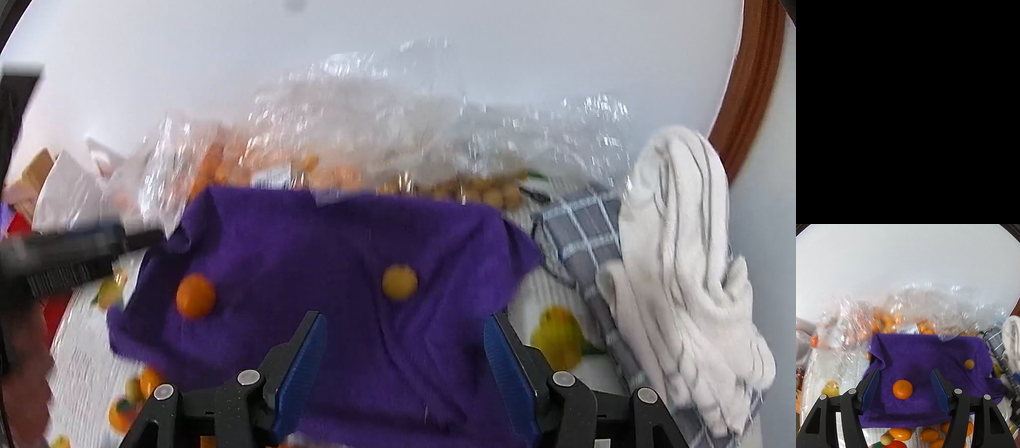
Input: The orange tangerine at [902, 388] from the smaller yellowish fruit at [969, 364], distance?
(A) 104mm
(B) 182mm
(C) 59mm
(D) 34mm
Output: B
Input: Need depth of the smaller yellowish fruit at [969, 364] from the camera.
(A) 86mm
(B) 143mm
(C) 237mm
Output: C
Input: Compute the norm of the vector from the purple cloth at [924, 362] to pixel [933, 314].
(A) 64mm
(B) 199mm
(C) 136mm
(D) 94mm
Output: C
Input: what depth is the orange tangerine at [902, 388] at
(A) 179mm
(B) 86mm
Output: A
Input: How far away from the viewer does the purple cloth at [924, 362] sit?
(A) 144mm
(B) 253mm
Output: B
